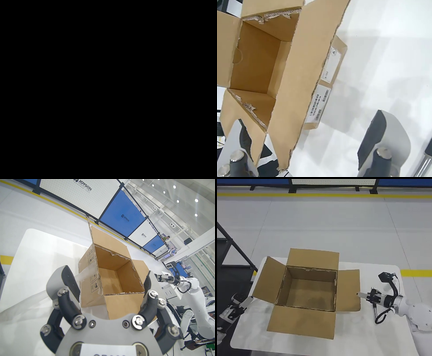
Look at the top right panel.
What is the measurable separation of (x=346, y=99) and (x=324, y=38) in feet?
0.629

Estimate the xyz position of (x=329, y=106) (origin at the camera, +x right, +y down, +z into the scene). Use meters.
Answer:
(0.012, 0.050, 0.355)

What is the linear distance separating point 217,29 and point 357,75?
0.431 meters

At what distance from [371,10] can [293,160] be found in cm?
47.5

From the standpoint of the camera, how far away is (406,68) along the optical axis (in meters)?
0.266

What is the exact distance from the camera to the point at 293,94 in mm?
199

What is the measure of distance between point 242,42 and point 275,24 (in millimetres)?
148

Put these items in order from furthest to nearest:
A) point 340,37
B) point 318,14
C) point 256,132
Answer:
point 340,37, point 256,132, point 318,14

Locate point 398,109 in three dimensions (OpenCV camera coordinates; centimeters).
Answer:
(14.2, 4.1, 26.2)

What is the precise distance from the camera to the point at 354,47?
1.124 ft

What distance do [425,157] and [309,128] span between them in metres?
0.252

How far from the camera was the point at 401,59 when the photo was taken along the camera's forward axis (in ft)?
0.900

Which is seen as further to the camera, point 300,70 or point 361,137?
point 361,137

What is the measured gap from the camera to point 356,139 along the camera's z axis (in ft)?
0.976

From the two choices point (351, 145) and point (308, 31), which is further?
point (351, 145)

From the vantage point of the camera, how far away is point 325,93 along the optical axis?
343 millimetres

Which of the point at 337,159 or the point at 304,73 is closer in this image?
the point at 304,73

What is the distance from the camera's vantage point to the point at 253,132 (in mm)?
259

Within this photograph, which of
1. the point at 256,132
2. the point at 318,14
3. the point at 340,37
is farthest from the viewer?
the point at 340,37

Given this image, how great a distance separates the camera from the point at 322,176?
33.0cm

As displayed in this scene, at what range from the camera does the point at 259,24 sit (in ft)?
1.293

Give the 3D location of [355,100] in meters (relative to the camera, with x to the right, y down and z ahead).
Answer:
(0.071, 0.029, 0.316)

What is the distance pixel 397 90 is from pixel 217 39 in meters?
0.507
